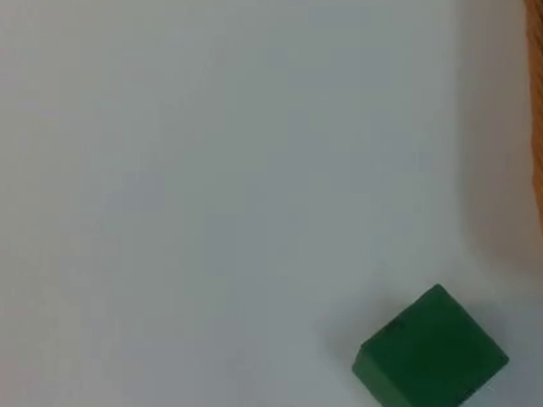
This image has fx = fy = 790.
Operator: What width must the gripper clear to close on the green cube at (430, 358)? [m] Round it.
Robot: In reality, the green cube at (430, 358) is 0.06 meters wide.
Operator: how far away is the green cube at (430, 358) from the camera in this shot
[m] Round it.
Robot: The green cube at (430, 358) lies at roughly 0.36 meters from the camera.
